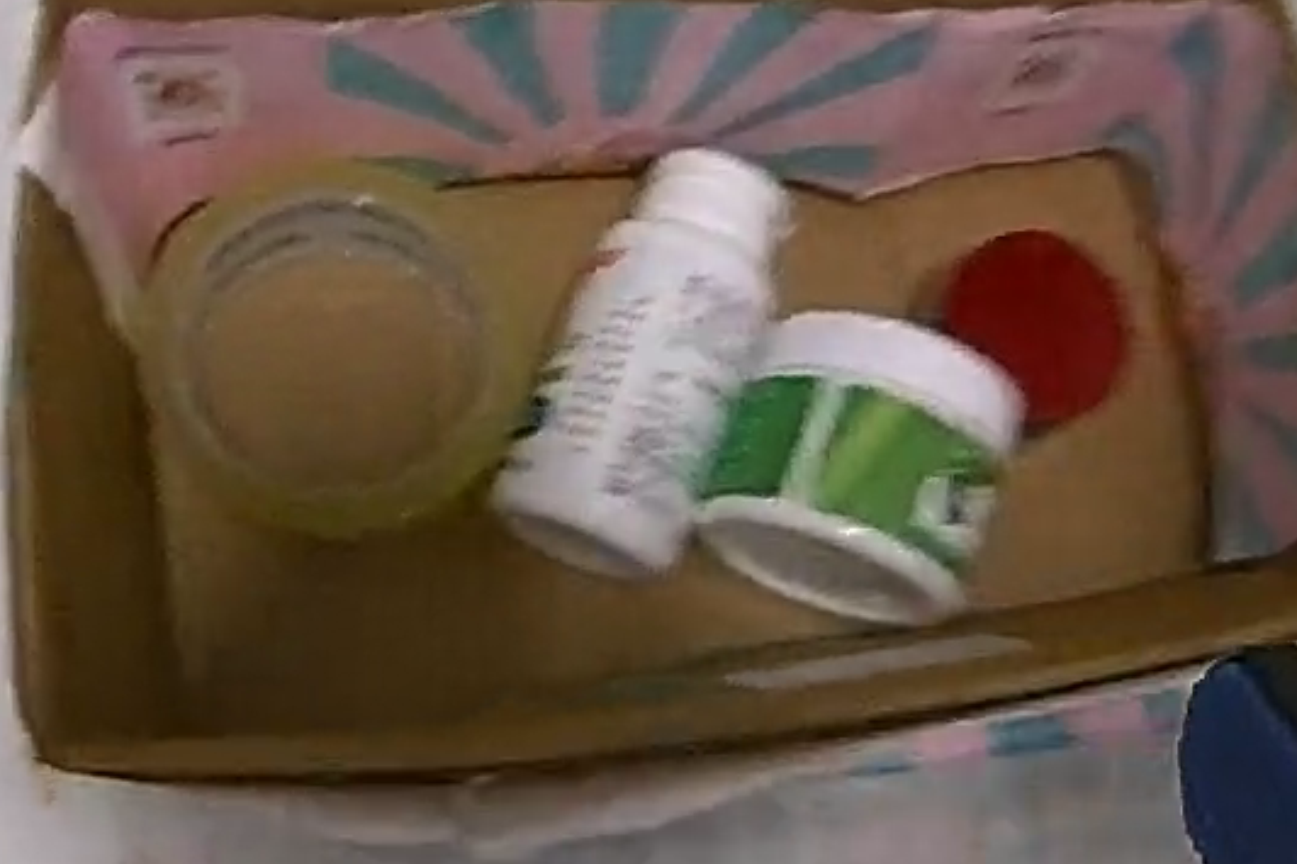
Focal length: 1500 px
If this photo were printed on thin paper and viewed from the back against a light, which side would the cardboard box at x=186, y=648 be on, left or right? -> right
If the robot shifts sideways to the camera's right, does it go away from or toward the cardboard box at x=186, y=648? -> away from
